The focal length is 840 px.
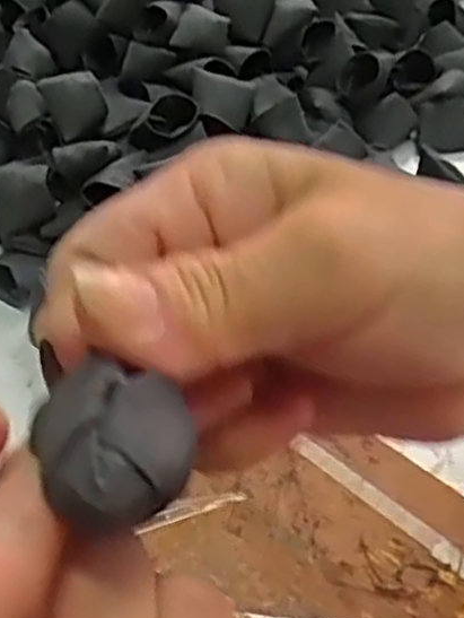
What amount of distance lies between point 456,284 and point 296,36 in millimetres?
436

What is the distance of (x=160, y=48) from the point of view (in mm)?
548

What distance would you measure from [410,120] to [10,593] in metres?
0.495

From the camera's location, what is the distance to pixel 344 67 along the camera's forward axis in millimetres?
580

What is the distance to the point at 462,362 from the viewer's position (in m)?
0.170

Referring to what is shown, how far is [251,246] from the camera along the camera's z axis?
0.519 feet

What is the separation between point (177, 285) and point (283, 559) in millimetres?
257

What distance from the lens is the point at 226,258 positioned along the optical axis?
0.158m

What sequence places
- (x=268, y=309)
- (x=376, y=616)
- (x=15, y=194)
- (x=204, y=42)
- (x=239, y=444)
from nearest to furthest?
(x=268, y=309) < (x=239, y=444) < (x=376, y=616) < (x=15, y=194) < (x=204, y=42)

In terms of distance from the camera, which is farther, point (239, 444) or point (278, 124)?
point (278, 124)

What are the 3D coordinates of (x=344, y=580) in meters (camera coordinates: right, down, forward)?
(0.049, 0.118, 0.379)

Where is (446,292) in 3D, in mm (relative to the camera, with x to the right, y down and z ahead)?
(41, -3, 163)

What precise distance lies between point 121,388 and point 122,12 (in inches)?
18.89

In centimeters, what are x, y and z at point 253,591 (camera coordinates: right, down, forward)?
(0.9, 12.1, 37.2)

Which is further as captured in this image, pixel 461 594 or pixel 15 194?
pixel 15 194

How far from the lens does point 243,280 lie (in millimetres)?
155

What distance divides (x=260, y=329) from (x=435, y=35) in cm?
55.1

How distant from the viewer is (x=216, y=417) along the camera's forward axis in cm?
18.5

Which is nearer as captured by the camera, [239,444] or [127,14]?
[239,444]

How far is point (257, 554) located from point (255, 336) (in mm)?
245

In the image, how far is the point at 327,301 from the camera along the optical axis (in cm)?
15.6

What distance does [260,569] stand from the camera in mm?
378

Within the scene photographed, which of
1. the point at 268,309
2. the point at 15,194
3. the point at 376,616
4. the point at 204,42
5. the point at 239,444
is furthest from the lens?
the point at 204,42
